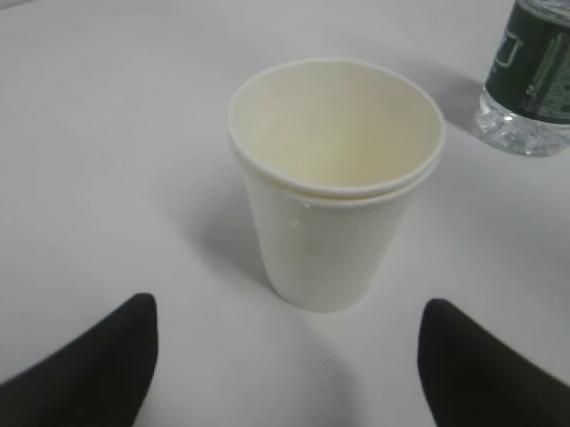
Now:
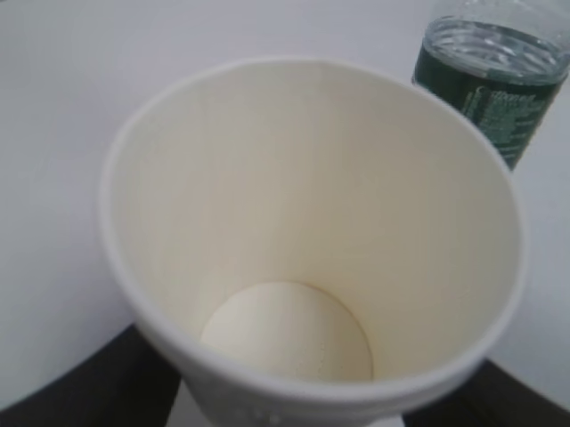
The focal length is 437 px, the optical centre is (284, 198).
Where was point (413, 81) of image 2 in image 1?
[505, 31]
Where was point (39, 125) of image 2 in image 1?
[197, 64]
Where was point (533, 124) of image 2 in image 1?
out of view
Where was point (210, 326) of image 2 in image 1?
hidden
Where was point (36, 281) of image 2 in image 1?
[201, 164]
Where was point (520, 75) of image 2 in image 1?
out of view
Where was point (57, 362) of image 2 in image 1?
[216, 211]
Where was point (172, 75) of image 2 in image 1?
[297, 30]
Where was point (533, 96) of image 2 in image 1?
out of view
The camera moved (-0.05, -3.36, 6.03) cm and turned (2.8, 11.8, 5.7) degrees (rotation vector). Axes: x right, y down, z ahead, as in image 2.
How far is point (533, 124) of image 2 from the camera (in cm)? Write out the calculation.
In image 1: out of view, so can't triangulate
Estimated depth ≈ 19.1 cm
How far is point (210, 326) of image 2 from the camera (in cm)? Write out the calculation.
In image 1: hidden, so can't triangulate
Estimated depth ≈ 15.9 cm
